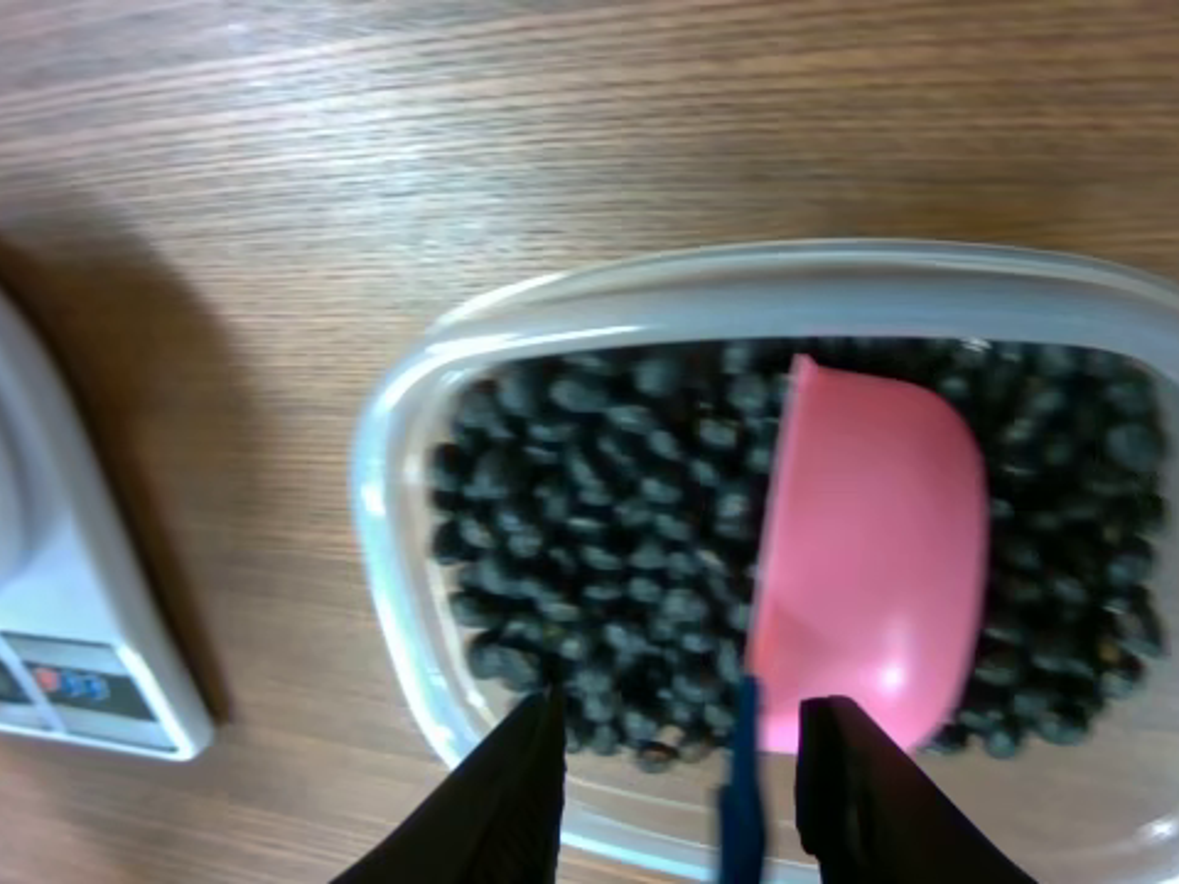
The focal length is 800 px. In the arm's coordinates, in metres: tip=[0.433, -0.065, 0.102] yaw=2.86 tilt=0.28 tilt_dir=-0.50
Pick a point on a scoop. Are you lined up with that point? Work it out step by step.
Scoop: pixel (878, 440)
Where the gripper would land: (778, 519)
Offset right in the picture: about 0.017 m
Offset up in the picture: about 0.020 m
Picture right, in the arm's axes = (cos(yaw), sin(yaw)) = (cos(2.86), sin(2.86)) = (-0.961, 0.278)
Picture up, in the arm's axes = (-sin(yaw), cos(yaw)) = (-0.278, -0.961)
Move = offset right * picture right + offset up * picture up = 0.017 * (-0.961, 0.278) + 0.020 * (-0.278, -0.961) = (-0.022, -0.014) m
Goal = tip + move = (0.433, -0.065) + (-0.022, -0.014) = (0.411, -0.079) m
Length of the move = sqrt((-0.022)^2 + (-0.014)^2) = 0.026 m
Lined up (within 0.02 m)? 0.026 >= 0.02, so no
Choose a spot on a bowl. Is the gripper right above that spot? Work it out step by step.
Bowl: pixel (1150, 806)
Where the gripper would land: (778, 519)
Offset right in the picture: about 0.094 m
Offset up in the picture: about -0.098 m
Picture right, in the arm's axes = (cos(yaw), sin(yaw)) = (cos(2.86), sin(2.86)) = (-0.961, 0.278)
Picture up, in the arm's axes = (-sin(yaw), cos(yaw)) = (-0.278, -0.961)
Move = offset right * picture right + offset up * picture up = 0.094 * (-0.961, 0.278) + (-0.098) * (-0.278, -0.961) = (-0.063, 0.120) m
Goal = tip + move = (0.433, -0.065) + (-0.063, 0.120) = (0.370, 0.055) m
Length of the move = sqrt((-0.063)^2 + 0.120^2) = 0.136 m
Lined up (within 0.02 m)? 0.136 >= 0.02, so no
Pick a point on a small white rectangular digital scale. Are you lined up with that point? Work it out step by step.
Small white rectangular digital scale: pixel (52, 666)
Where the gripper would land: (778, 519)
Offset right in the picture: about -0.285 m
Offset up in the picture: about -0.125 m
Picture right, in the arm's axes = (cos(yaw), sin(yaw)) = (cos(2.86), sin(2.86)) = (-0.961, 0.278)
Picture up, in the arm's axes = (-sin(yaw), cos(yaw)) = (-0.278, -0.961)
Move = offset right * picture right + offset up * picture up = -0.285 * (-0.961, 0.278) + (-0.125) * (-0.278, -0.961) = (0.309, 0.041) m
Goal = tip + move = (0.433, -0.065) + (0.309, 0.041) = (0.742, -0.024) m
Length of the move = sqrt(0.309^2 + 0.041^2) = 0.312 m
Lined up (within 0.02 m)? 0.312 >= 0.02, so no
